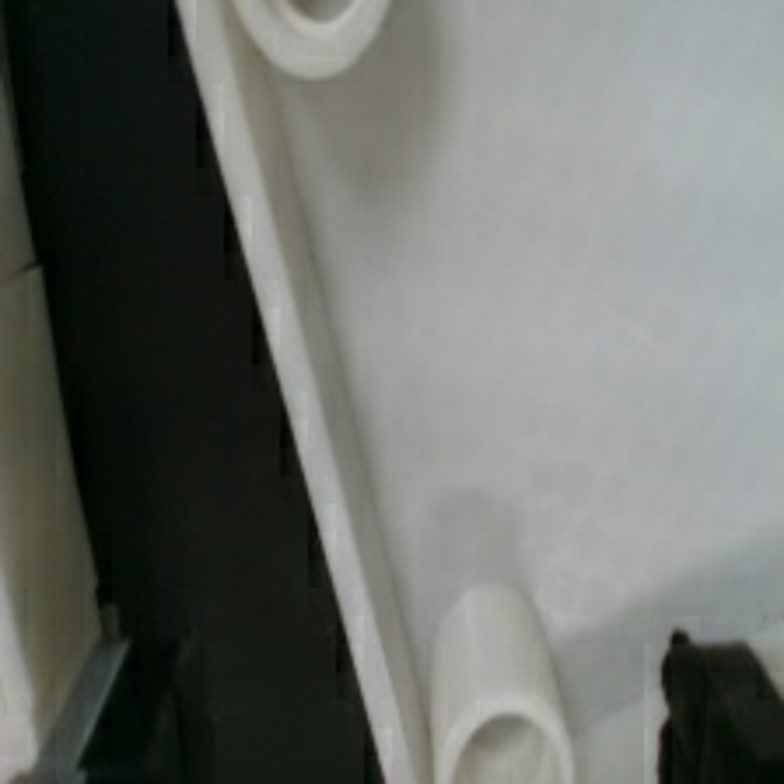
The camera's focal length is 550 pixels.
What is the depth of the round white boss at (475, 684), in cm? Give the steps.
Physical size ≈ 2.9 cm
Edges: (432, 684), (554, 684)
Size in the image = 554 − 432 = 122 px
Depth = focal length × physical size ÷ size in the image = 550 × 2.9 ÷ 122 = 13.1 cm
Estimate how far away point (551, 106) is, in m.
0.127
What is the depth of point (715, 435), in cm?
14.1
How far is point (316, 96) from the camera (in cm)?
12.5
